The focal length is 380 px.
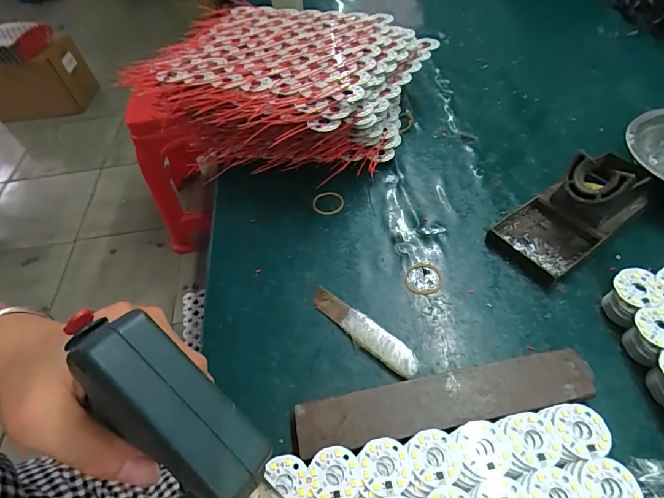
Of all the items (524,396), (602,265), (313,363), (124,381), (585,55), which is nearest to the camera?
(124,381)

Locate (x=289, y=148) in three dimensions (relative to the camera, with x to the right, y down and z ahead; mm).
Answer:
(-44, -105, 400)

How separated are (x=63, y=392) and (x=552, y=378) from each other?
0.287 m

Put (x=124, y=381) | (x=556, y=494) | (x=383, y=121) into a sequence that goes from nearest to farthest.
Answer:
(x=124, y=381) < (x=556, y=494) < (x=383, y=121)

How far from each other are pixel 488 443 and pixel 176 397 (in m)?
0.191

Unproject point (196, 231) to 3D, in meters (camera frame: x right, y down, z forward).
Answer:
(-0.415, -0.053, 1.173)

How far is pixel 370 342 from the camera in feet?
0.965

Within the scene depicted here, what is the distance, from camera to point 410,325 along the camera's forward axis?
0.306m

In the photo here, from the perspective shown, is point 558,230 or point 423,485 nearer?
point 423,485

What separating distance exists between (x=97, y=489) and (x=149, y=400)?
271mm

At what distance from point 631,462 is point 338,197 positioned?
11.89 inches

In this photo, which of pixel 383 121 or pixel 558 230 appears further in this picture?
pixel 383 121

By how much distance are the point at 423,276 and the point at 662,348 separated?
0.168m

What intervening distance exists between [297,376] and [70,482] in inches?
9.00

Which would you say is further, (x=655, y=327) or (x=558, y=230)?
(x=558, y=230)

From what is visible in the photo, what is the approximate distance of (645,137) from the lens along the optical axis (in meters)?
0.381

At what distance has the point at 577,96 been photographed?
0.470 meters

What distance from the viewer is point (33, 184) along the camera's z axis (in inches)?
58.57

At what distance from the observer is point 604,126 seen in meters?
0.436

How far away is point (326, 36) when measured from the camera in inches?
17.17

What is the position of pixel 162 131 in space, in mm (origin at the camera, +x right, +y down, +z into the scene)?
(-386, -267, 874)

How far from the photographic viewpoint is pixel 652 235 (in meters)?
0.346

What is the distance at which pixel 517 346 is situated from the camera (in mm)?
292
